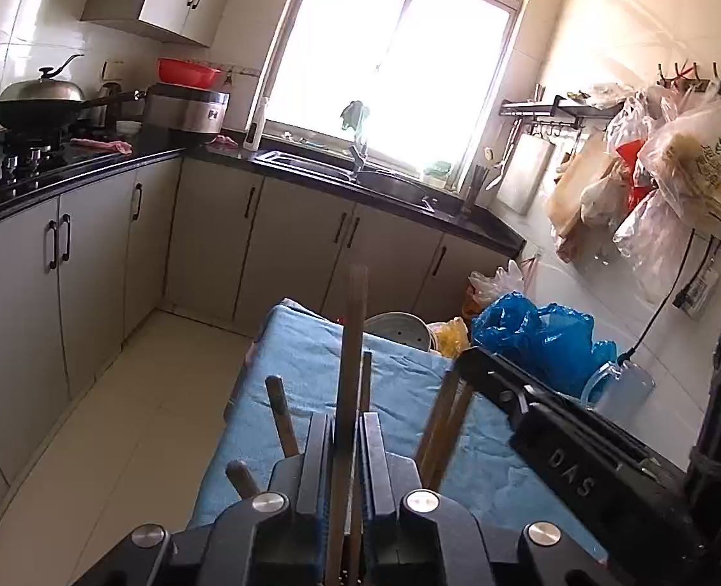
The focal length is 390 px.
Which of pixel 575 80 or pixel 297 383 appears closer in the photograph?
pixel 297 383

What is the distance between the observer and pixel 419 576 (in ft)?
0.208

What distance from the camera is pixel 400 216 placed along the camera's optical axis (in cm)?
152.2

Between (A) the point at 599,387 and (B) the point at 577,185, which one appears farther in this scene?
(B) the point at 577,185

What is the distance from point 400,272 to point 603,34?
4.665 ft

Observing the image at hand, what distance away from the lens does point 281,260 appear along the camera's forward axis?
5.236 feet

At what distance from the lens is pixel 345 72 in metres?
1.855

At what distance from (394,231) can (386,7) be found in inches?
51.14

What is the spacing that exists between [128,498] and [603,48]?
7.609ft

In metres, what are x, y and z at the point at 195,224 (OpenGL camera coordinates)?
(-0.689, 0.298, -1.532)

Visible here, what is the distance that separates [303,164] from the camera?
1.657 metres

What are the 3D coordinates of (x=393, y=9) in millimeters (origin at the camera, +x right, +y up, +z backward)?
(191, 1525, -1703)

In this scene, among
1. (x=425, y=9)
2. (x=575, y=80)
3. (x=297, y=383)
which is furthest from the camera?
(x=425, y=9)

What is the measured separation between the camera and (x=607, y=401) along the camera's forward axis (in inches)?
23.63

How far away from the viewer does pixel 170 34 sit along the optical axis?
131.4 centimetres

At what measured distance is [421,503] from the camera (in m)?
0.075

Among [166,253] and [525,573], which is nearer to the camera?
[525,573]

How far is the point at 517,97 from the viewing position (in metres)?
1.776

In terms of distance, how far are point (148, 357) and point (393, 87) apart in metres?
1.753

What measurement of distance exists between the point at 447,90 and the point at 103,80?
1701 mm

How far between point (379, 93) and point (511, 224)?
961mm

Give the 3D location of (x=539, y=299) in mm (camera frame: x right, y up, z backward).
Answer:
(648, -13, -1317)

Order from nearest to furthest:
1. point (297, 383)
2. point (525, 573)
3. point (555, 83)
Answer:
point (525, 573) → point (297, 383) → point (555, 83)
